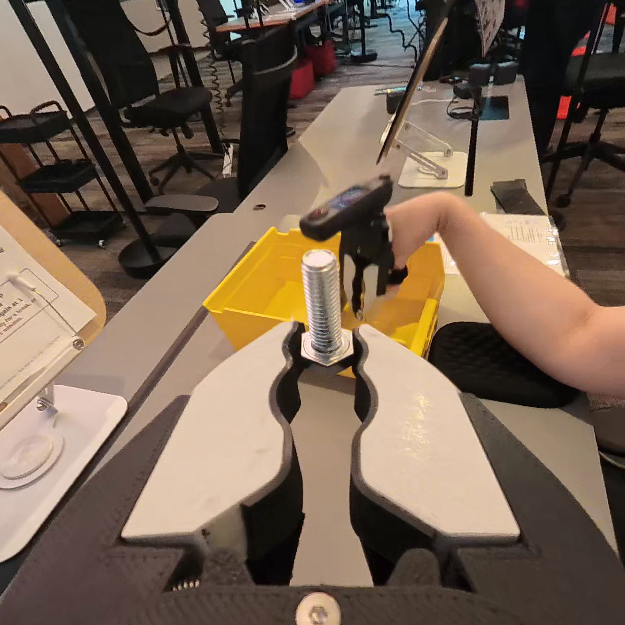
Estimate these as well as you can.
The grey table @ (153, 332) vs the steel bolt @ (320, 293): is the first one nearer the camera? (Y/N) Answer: N.
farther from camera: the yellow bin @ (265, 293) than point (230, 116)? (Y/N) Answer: N.
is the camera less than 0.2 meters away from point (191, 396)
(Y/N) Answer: Y.
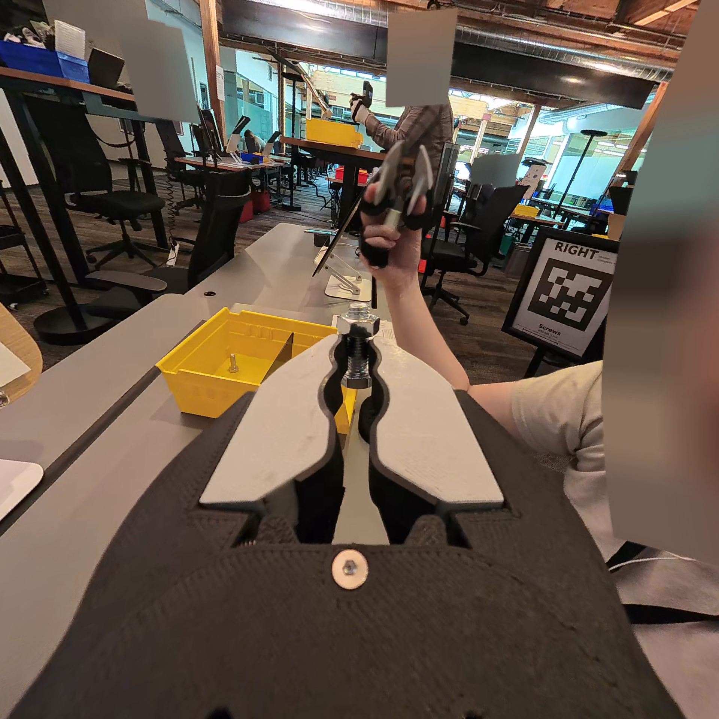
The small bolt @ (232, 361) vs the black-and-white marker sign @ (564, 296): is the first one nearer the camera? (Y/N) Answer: Y.
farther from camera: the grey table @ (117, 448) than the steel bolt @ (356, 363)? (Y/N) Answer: Y.
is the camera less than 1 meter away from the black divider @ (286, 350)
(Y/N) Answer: Y.
